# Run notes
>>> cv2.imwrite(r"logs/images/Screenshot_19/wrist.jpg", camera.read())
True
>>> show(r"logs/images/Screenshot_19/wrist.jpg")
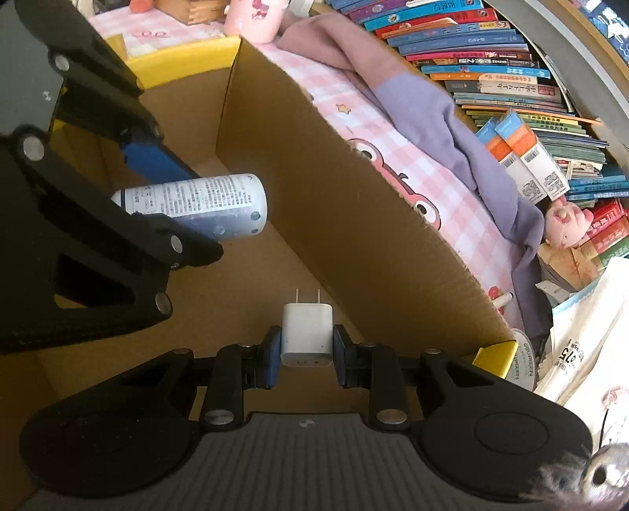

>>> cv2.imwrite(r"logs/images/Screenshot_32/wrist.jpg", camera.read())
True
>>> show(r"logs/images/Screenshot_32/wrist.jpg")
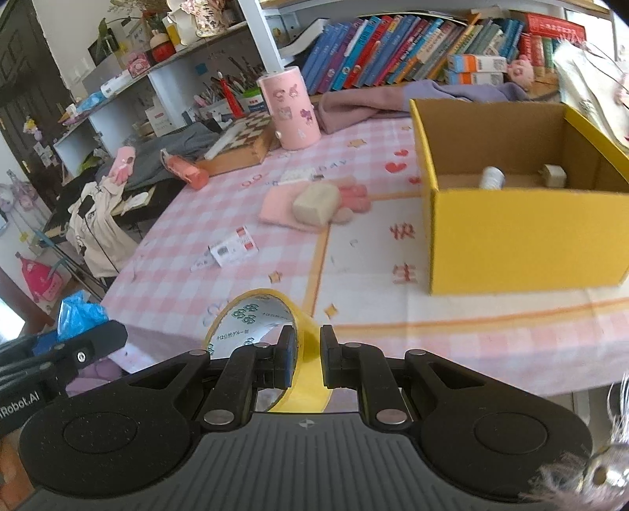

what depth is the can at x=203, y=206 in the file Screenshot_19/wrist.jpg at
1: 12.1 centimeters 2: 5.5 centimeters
1: 12.1 centimeters
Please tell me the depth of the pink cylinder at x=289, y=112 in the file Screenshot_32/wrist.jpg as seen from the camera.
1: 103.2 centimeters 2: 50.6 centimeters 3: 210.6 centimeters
2: 50.6 centimeters
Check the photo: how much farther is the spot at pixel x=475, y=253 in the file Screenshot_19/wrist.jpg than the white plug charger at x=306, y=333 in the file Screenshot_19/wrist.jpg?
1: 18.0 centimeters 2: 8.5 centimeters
1: 18.0 centimeters
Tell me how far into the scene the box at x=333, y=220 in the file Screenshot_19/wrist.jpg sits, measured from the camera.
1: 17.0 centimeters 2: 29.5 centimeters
1: 17.0 centimeters
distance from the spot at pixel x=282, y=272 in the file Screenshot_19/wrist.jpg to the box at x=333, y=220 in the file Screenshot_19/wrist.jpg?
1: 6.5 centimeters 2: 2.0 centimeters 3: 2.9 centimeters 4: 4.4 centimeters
1: 6.5 centimeters
